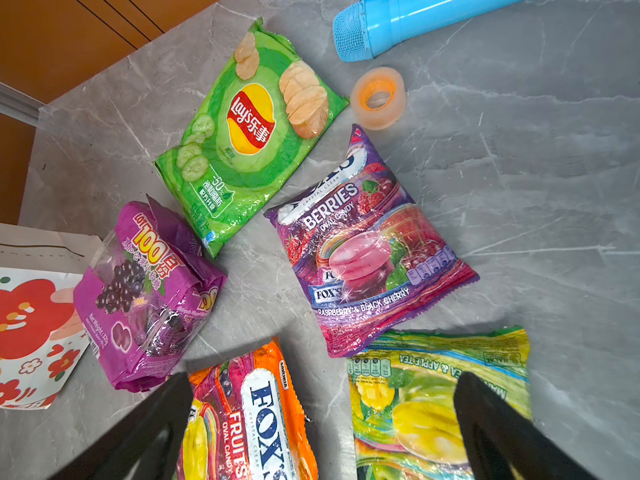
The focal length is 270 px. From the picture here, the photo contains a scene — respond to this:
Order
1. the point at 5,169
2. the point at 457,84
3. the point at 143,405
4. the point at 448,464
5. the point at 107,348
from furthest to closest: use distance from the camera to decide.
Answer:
the point at 5,169, the point at 107,348, the point at 457,84, the point at 448,464, the point at 143,405

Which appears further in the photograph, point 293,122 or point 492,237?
point 293,122

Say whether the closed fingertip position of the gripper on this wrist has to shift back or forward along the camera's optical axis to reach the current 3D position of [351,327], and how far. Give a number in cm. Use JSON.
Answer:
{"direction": "forward", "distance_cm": 12.9}

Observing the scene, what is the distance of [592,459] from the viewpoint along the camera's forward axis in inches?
6.83

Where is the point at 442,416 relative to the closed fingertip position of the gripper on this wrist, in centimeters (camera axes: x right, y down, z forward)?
(8.4, 6.4, 9.0)

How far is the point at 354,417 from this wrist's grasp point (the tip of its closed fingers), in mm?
154

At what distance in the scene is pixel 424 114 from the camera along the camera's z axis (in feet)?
0.82

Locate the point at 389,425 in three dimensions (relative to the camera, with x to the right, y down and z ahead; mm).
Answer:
(51, 127, 201)

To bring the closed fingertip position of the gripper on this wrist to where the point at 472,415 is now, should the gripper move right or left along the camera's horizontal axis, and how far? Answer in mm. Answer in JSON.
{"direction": "right", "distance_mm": 48}

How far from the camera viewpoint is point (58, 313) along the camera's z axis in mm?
331

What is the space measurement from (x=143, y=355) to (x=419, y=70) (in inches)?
14.85

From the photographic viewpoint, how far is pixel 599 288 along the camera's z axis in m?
0.18

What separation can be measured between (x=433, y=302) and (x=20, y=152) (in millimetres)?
882

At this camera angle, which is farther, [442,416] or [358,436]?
[358,436]

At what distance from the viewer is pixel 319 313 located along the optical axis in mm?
235

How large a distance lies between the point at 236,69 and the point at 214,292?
255 millimetres

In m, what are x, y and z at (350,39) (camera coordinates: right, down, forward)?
(0.029, -0.179, 0.252)

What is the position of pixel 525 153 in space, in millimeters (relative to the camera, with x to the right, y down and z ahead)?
(164, -65, 213)

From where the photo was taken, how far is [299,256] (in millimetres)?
244

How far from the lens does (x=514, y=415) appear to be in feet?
0.24

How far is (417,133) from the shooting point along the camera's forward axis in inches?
9.87

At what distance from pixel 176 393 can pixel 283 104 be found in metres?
0.28

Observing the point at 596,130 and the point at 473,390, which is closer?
the point at 473,390

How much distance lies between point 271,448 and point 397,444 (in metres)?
0.11

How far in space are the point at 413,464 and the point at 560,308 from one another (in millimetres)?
144

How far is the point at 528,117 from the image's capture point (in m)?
0.22

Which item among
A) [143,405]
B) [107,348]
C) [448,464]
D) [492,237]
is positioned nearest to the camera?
[143,405]
